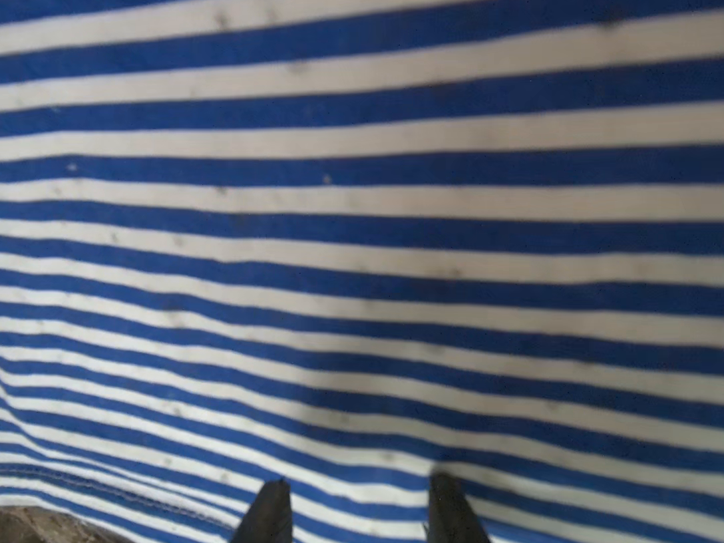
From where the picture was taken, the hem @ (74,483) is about 6.1 inches away.
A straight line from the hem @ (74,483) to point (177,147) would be 5.2 inches long.
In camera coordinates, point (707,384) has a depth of 2.8 inches.
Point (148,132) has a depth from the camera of 3.1 inches.
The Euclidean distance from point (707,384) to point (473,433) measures 1.5 inches.
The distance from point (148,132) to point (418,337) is 2.4 inches.
